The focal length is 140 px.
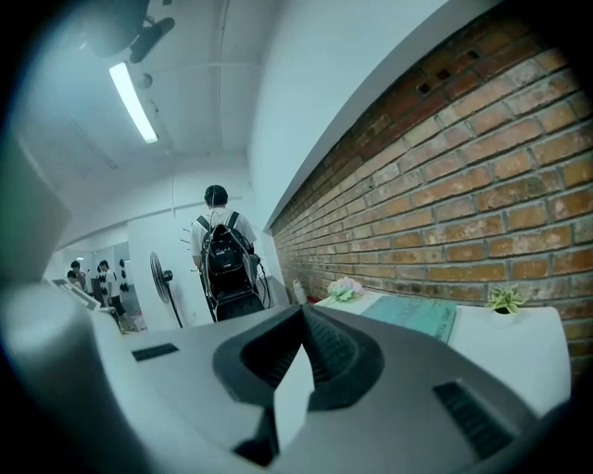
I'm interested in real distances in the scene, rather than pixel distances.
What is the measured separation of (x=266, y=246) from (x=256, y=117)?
1891 millimetres

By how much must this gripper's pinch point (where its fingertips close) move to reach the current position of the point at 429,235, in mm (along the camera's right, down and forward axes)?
(390, -54, 227)

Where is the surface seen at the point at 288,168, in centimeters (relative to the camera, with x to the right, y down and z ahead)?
(-8.4, -42.7, 82.2)

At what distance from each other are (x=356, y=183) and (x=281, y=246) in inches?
59.10

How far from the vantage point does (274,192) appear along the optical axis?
117.8cm

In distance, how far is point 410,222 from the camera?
0.39 m

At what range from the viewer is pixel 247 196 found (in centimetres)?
239.0

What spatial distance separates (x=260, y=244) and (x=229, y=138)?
2049 millimetres

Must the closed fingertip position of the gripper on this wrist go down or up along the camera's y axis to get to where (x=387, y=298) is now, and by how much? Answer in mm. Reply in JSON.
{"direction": "down", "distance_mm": 163}

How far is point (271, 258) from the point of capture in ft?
7.41

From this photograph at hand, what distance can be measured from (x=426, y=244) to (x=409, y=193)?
172 mm

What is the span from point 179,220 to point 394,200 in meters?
2.81

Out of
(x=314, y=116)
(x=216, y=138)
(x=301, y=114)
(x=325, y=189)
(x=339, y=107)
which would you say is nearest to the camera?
(x=339, y=107)

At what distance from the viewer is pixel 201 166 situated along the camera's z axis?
217.1 centimetres

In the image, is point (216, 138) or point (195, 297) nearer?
point (195, 297)

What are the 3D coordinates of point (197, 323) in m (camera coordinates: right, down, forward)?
(-1.682, 1.419, 1.722)

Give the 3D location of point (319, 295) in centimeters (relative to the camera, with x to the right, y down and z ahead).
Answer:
(14.3, 50.1, 110.5)

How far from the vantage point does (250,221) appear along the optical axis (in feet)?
7.62

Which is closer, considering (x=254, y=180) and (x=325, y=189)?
(x=325, y=189)

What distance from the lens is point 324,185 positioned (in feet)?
2.53

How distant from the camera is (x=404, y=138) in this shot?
1.077ft

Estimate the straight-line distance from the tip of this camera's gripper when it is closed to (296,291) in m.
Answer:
1.13

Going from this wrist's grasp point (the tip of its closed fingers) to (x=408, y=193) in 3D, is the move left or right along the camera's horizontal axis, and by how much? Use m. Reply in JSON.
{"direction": "right", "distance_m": 0.345}

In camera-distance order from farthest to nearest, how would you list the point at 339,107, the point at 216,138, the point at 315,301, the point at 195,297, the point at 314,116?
the point at 216,138 > the point at 195,297 > the point at 315,301 > the point at 314,116 > the point at 339,107

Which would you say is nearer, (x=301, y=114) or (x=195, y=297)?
(x=301, y=114)

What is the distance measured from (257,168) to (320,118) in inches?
60.03

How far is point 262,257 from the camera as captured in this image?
7.317 feet
